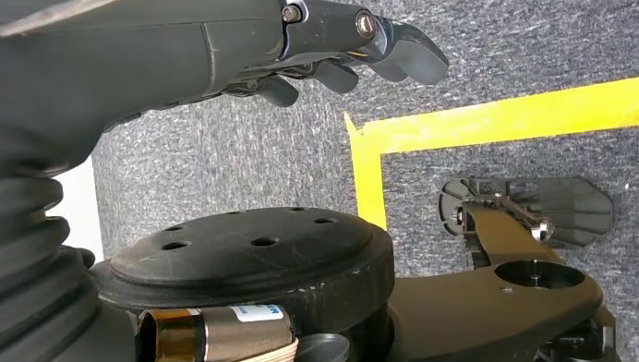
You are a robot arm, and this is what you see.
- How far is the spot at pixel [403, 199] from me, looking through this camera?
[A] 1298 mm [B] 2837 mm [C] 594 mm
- C
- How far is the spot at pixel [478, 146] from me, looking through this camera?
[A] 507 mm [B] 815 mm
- A
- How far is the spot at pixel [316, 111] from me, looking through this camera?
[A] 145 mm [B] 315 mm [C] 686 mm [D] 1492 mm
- C
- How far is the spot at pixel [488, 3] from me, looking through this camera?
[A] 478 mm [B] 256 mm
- A
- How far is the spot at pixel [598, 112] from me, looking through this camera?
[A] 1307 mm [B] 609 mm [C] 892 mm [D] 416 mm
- D
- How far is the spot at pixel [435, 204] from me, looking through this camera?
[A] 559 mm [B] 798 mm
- A
